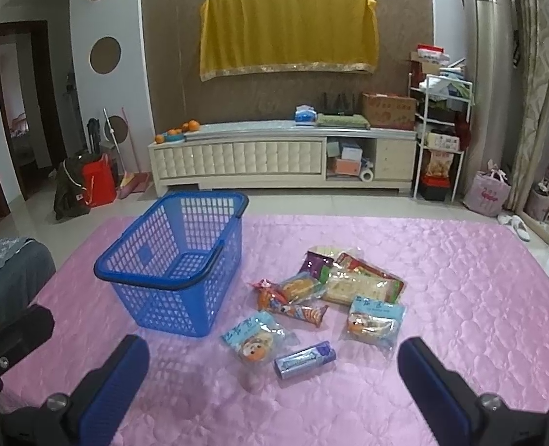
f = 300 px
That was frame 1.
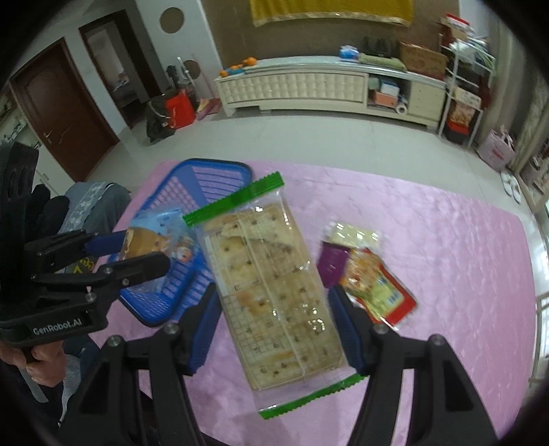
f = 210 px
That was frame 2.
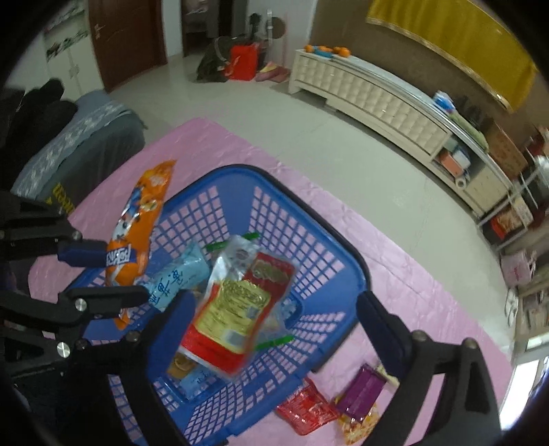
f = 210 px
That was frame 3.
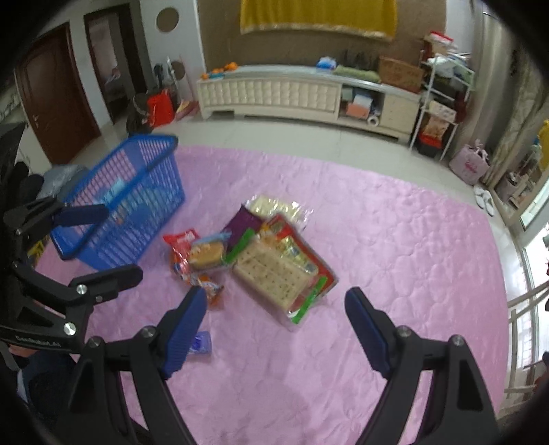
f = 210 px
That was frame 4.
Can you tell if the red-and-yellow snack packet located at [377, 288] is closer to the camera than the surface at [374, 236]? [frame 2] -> Yep
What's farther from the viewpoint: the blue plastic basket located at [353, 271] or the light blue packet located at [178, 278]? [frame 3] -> The light blue packet
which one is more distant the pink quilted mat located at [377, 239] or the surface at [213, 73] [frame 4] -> The surface at [213, 73]
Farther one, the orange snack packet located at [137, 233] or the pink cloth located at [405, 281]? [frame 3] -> The pink cloth
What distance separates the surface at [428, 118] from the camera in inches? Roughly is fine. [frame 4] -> Approx. 39 inches
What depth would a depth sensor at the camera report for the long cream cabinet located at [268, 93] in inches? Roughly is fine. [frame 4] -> Approx. 49 inches
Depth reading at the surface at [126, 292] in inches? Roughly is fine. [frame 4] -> Approx. 11 inches
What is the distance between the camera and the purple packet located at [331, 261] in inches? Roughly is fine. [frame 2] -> Approx. 12 inches
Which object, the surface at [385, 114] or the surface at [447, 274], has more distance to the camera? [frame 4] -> The surface at [385, 114]
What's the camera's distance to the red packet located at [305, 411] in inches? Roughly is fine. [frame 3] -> Approx. 7 inches
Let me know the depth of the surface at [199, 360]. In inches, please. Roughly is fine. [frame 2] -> Approx. 3 inches
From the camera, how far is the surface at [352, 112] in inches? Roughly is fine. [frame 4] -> Approx. 48 inches
